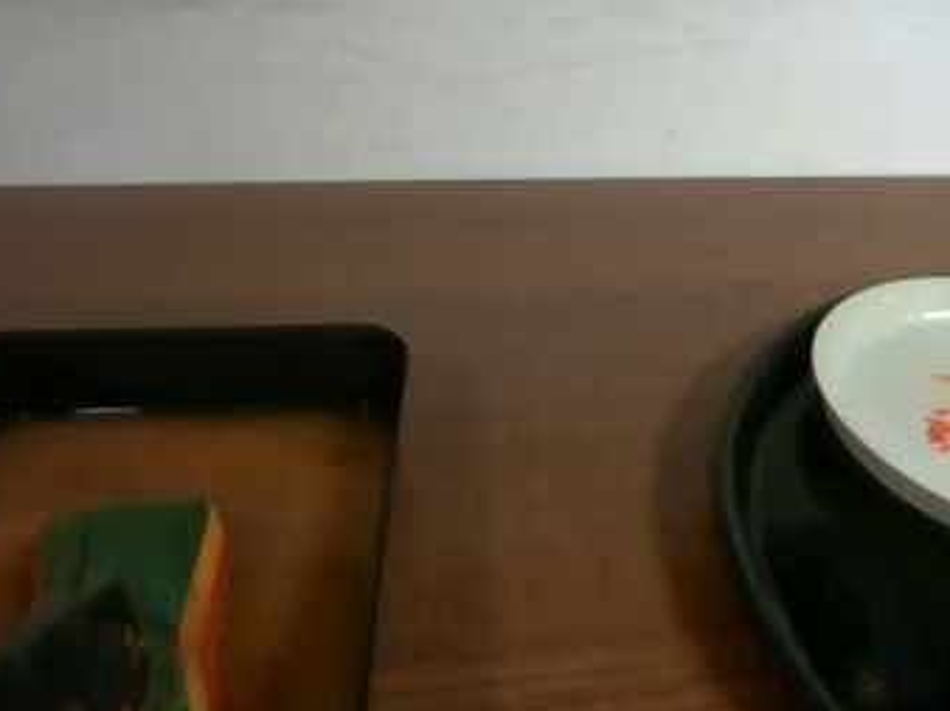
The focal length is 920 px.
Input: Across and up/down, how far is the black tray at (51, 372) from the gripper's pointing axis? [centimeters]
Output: left: 22.0 cm, down: 11.6 cm
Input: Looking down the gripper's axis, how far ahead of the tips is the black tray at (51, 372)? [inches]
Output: 9.7 in
